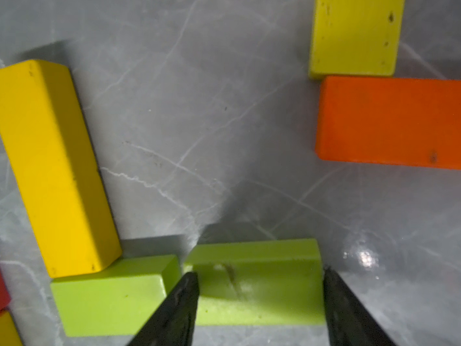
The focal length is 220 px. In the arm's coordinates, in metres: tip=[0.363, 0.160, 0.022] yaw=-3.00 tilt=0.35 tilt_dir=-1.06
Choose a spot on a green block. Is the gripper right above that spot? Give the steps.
Green block: at (256, 306)
Going straight down, the gripper lands at: (252, 285)
Offset right in the picture ≈ 0.002 m
Offset up in the picture ≈ -0.004 m
Picture right, in the arm's axes = (cos(yaw), sin(yaw)) = (cos(-3.00), sin(-3.00)) = (-0.990, -0.141)
Picture up, in the arm's axes = (-sin(yaw), cos(yaw)) = (0.141, -0.990)
Move = offset right * picture right + offset up * picture up = 0.002 * (-0.990, -0.141) + (-0.004) * (0.141, -0.990) = (-0.003, 0.004) m
Target = tip + move = (0.363, 0.160) + (-0.003, 0.004) = (0.360, 0.164) m
Length of the move = sqrt((-0.003)^2 + 0.004^2) = 0.005 m
Lined up (within 0.02 m)? 0.005 < 0.02, so yes
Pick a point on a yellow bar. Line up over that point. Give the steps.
Yellow bar: at (47, 167)
Going straight down, the gripper lands at: (252, 285)
Offset right in the picture ≈ -0.090 m
Offset up in the picture ≈ 0.046 m
Picture right, in the arm's axes = (cos(yaw), sin(yaw)) = (cos(-3.00), sin(-3.00)) = (-0.990, -0.141)
Picture up, in the arm's axes = (-sin(yaw), cos(yaw)) = (0.141, -0.990)
Move = offset right * picture right + offset up * picture up = -0.090 * (-0.990, -0.141) + 0.046 * (0.141, -0.990) = (0.096, -0.033) m
Target = tip + move = (0.363, 0.160) + (0.096, -0.033) = (0.459, 0.127) m
Length of the move = sqrt(0.096^2 + (-0.033)^2) = 0.102 m
Already lined up (within 0.02 m)? 0.102 >= 0.02, so no
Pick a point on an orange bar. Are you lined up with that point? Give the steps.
Orange bar: at (439, 123)
Going straight down, the gripper lands at: (252, 285)
Offset right in the picture ≈ 0.065 m
Offset up in the picture ≈ 0.065 m
Picture right, in the arm's axes = (cos(yaw), sin(yaw)) = (cos(-3.00), sin(-3.00)) = (-0.990, -0.141)
Picture up, in the arm's axes = (-sin(yaw), cos(yaw)) = (0.141, -0.990)
Move = offset right * picture right + offset up * picture up = 0.065 * (-0.990, -0.141) + 0.065 * (0.141, -0.990) = (-0.055, -0.074) m
Target = tip + move = (0.363, 0.160) + (-0.055, -0.074) = (0.308, 0.086) m
Length of the move = sqrt((-0.055)^2 + (-0.074)^2) = 0.092 m
Lined up (within 0.02 m)? 0.092 >= 0.02, so no
